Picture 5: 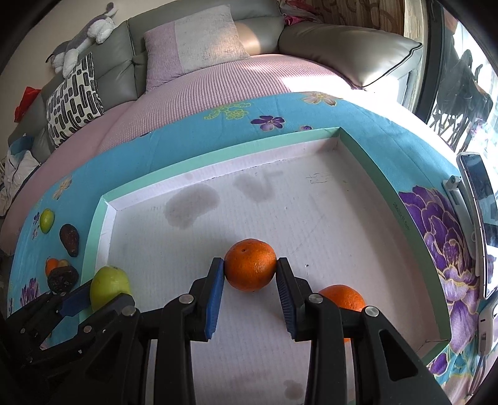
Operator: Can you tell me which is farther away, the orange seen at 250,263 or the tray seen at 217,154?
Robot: The tray
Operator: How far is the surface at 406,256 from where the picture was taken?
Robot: 4.5 inches
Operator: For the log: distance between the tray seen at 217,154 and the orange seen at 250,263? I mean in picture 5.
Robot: 4.6 inches
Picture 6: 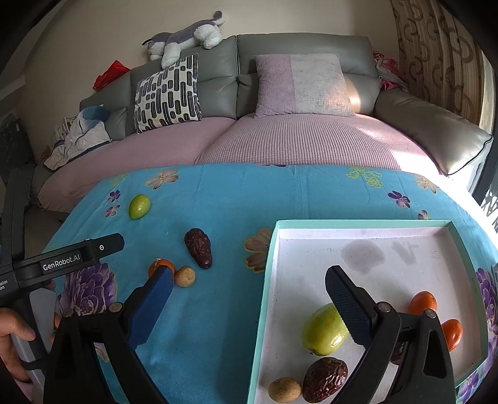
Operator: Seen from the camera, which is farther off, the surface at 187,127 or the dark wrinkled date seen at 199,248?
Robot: The surface at 187,127
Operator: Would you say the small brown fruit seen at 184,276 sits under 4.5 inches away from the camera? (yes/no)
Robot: No
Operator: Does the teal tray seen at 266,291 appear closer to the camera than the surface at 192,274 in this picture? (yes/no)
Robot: Yes
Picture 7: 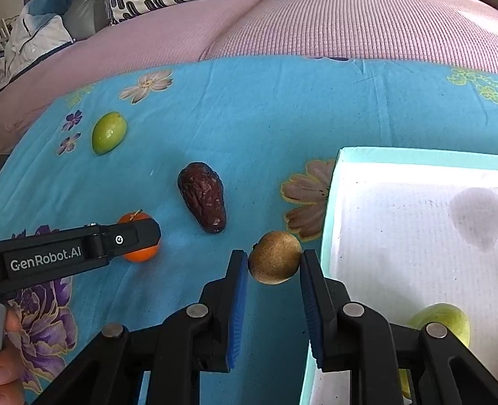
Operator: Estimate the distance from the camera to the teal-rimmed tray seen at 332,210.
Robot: 5.8 inches
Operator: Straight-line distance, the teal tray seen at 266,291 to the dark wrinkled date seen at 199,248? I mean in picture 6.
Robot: 4.0 inches
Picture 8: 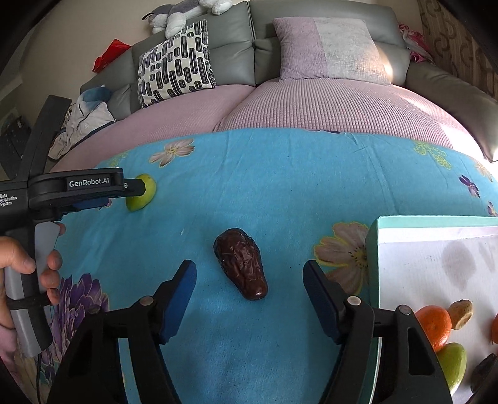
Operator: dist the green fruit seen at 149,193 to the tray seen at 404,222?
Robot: 10.6 inches
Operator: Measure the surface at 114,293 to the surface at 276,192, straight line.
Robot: 7.7 inches
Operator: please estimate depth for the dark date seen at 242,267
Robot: 4.9 inches
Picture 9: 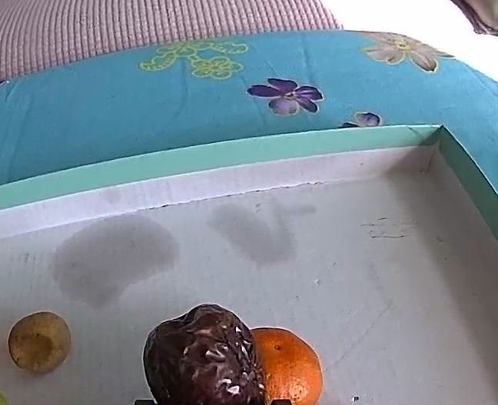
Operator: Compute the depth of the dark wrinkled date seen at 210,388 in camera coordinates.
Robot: 4.3 inches
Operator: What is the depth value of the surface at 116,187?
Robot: 8.7 inches
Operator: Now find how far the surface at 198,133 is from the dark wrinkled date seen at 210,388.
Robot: 7.6 inches
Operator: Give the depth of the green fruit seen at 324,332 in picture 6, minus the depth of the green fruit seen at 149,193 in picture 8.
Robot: -4.0 inches
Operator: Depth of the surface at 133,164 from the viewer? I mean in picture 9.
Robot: 8.5 inches
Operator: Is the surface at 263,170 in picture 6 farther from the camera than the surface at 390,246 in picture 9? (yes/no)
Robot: Yes
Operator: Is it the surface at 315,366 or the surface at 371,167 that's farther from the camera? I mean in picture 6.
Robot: The surface at 371,167
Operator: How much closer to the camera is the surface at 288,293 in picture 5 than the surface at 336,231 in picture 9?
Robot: 5.3 inches
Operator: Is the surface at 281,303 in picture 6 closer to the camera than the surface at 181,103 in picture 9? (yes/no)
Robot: Yes
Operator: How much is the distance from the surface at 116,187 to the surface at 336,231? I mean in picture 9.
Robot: 4.2 inches
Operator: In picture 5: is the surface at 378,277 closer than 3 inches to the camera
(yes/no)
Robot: No
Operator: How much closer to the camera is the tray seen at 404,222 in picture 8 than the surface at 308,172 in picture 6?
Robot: 9.4 inches
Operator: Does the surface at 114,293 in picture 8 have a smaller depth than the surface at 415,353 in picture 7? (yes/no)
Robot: No
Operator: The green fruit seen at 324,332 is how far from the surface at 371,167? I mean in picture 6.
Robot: 15.6 inches
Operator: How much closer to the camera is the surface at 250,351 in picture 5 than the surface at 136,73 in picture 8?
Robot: 28.0 inches
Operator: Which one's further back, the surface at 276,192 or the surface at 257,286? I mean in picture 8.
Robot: The surface at 276,192
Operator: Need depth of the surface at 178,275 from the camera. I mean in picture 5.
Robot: 5.8 inches
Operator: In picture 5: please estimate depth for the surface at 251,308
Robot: 4.9 inches
